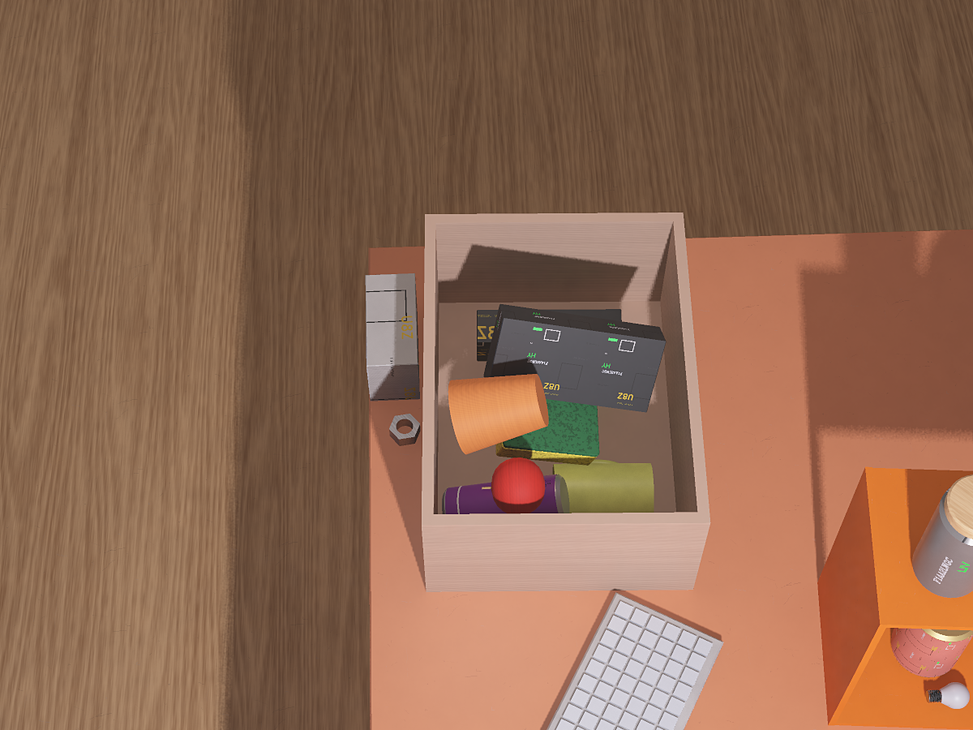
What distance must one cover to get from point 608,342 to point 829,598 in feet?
1.200

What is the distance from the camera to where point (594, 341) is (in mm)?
1832

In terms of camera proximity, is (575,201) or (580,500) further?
(575,201)

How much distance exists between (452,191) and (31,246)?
0.757m

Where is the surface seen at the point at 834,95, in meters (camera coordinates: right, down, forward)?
(0.656, -0.508, 3.159)

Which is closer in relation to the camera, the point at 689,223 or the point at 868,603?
the point at 868,603

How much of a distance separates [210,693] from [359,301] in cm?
74.0

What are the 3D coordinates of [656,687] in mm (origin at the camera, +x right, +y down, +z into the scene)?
(183, 348, 1810)

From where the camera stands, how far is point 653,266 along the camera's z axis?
2020mm

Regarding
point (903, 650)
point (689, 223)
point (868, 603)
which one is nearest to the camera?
point (868, 603)

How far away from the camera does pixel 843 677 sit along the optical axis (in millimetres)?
1727

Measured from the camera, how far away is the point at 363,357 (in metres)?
2.854

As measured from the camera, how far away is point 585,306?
6.828 feet

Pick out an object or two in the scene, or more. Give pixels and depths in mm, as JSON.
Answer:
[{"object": "cup", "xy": [495, 409], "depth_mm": 1779}, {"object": "bulb", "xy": [949, 695], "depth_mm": 1788}]

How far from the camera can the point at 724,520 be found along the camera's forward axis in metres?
1.931

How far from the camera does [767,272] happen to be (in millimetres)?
2111

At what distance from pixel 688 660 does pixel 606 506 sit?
19.0cm

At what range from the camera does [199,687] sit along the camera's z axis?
254.6cm
